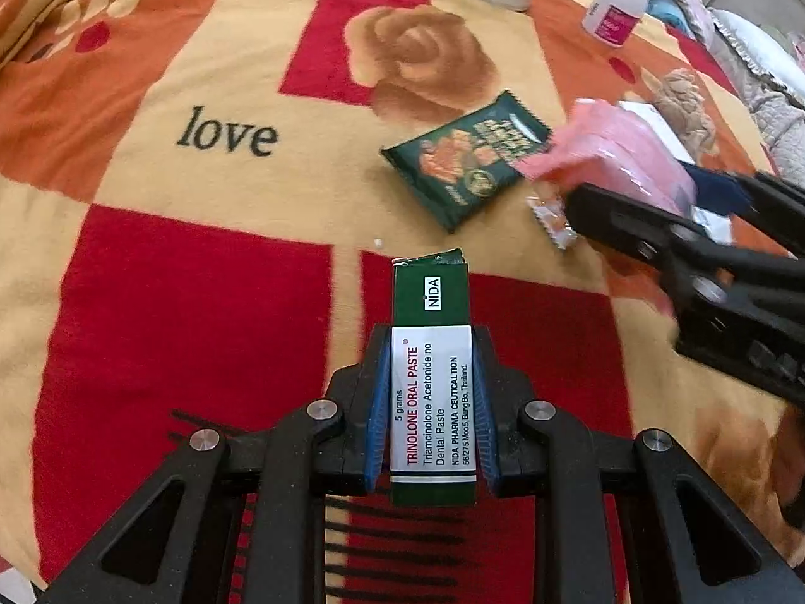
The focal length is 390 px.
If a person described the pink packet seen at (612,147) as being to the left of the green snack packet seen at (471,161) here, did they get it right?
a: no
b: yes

a: no

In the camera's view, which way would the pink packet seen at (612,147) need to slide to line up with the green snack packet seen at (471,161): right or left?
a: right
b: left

b: left

